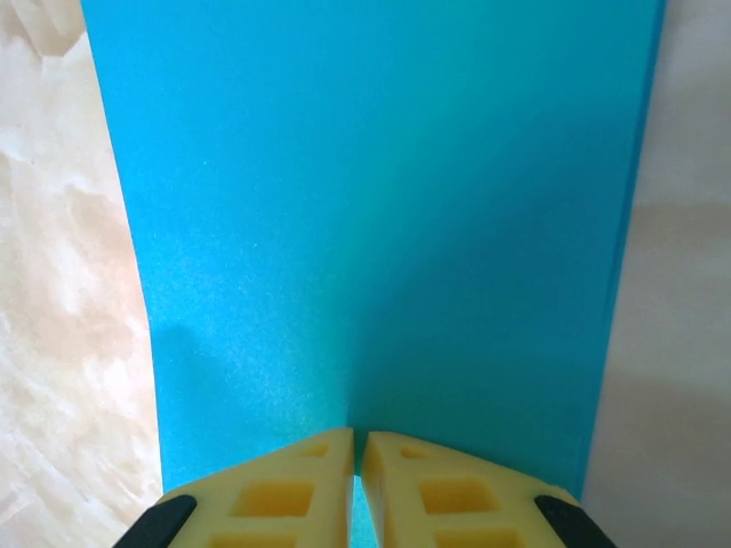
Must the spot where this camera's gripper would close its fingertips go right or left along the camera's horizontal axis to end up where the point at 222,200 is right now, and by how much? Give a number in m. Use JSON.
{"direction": "left", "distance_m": 0.029}

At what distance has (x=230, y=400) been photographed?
106 millimetres

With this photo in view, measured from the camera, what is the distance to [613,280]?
6.1 cm

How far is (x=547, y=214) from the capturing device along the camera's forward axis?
2.46 inches

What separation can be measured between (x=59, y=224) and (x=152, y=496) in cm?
8.7

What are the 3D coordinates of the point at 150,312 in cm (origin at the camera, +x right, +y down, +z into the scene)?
(-5.3, 0.8, 11.0)

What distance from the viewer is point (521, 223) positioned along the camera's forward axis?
0.065 m

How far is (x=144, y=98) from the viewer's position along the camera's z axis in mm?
89

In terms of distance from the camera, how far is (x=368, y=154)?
72mm

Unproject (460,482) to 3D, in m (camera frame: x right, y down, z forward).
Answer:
(0.015, 0.032, 0.070)

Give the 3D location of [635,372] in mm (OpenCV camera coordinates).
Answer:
(39, 13, 64)

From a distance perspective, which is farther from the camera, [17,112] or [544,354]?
[17,112]

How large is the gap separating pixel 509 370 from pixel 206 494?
50 millimetres

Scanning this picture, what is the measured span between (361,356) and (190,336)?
0.149ft

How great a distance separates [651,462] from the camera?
67 mm

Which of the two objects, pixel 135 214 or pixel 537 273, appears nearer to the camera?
pixel 537 273

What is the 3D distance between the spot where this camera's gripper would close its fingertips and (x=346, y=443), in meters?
0.014

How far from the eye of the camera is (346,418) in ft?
0.299

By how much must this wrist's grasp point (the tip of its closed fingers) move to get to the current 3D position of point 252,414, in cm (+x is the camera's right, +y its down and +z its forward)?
(-2.7, -0.4, 1.0)

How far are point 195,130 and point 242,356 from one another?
48 millimetres

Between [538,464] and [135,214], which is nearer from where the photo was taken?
[538,464]

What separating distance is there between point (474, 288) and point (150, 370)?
0.091 meters

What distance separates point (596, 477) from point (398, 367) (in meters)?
0.037

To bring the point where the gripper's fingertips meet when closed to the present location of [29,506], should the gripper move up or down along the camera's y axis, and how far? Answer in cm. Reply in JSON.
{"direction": "down", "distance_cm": 6.4}

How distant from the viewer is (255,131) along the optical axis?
8.0 cm
